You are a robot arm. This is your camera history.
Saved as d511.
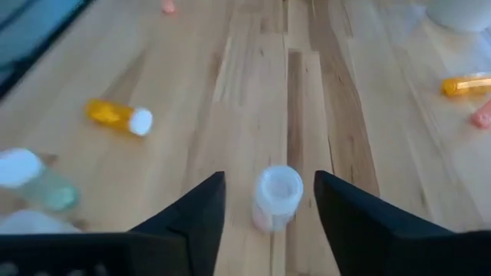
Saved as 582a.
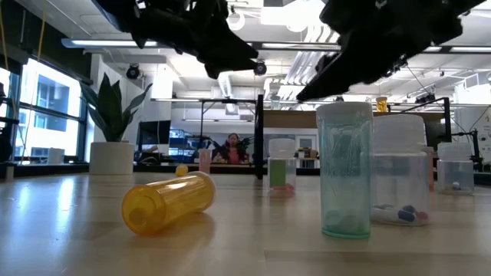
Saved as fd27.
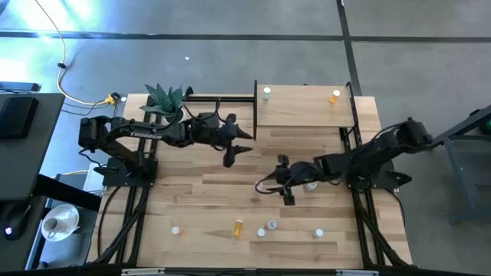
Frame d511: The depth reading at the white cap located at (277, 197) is 16.2 centimeters.
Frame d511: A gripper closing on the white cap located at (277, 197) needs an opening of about 3.0 centimeters.
